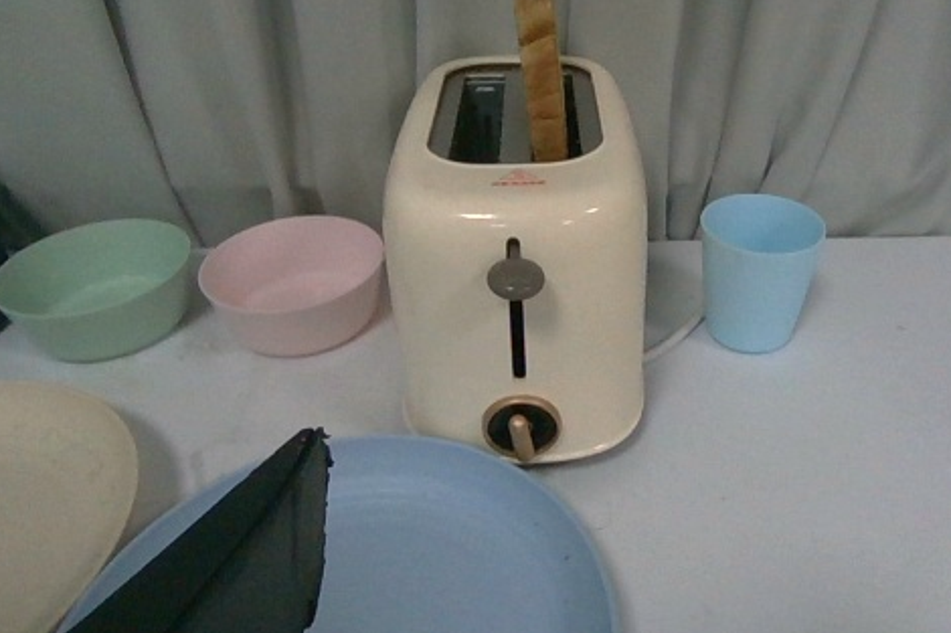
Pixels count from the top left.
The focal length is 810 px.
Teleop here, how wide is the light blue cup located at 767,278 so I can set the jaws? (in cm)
6.5 centimetres

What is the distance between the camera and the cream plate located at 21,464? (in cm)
43.6 centimetres

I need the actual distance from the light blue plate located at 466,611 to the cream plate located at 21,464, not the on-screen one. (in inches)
10.5 inches

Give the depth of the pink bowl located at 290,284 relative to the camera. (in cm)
58.1 centimetres

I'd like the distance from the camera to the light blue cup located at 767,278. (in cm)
48.1 centimetres

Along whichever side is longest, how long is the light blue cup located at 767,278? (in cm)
10.3 centimetres

